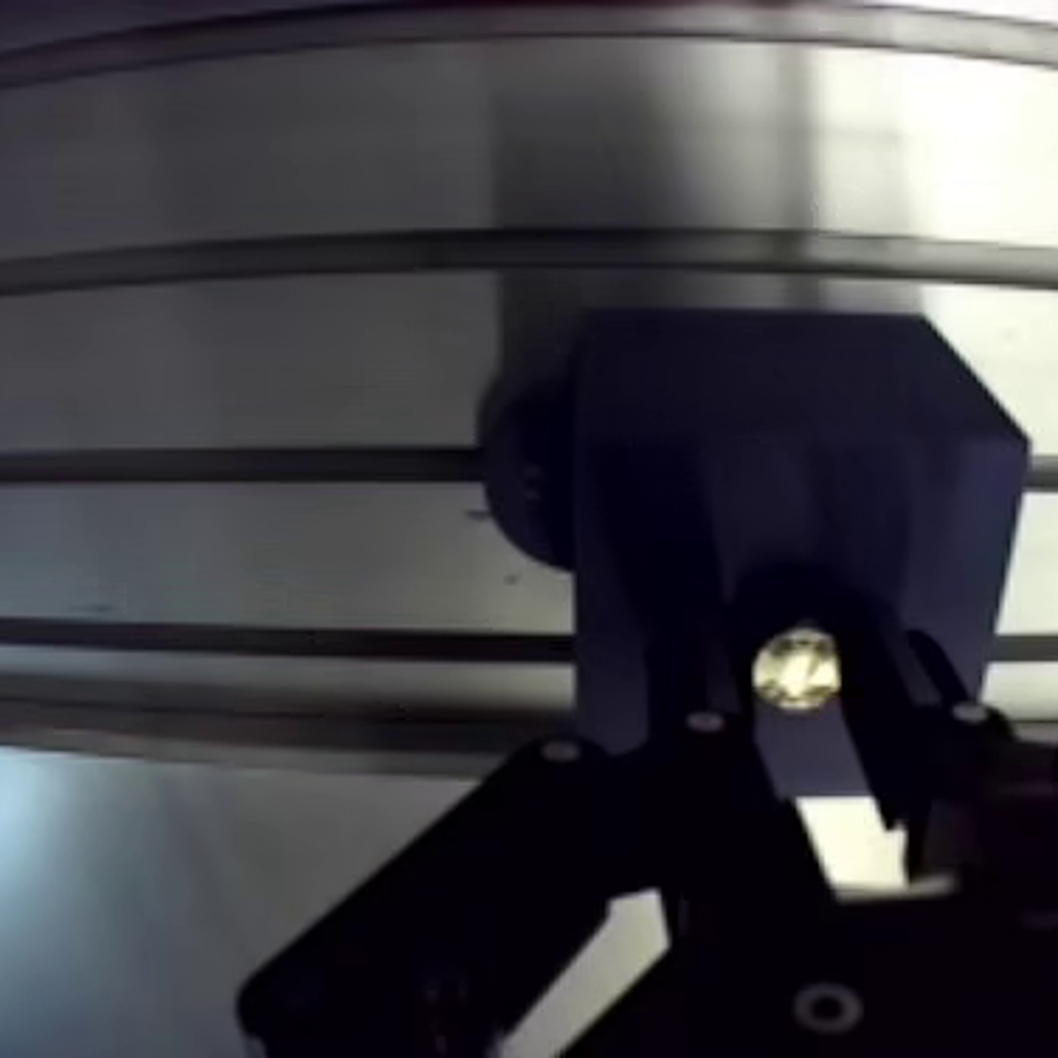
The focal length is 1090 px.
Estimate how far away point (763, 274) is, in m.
0.223
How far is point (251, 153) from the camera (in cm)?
21.0
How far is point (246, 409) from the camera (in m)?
0.238
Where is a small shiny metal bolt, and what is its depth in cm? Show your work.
Position in the image: (792, 668)
Edges: (796, 628), (796, 713)
Apparent span = 713 − 628 = 85 px
True span ≈ 1.5 cm
Depth = focal length × true span ÷ apparent span = 1090 × 1.5 ÷ 85 = 19.2 cm
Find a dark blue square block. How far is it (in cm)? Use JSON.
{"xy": [763, 423], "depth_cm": 17.1}
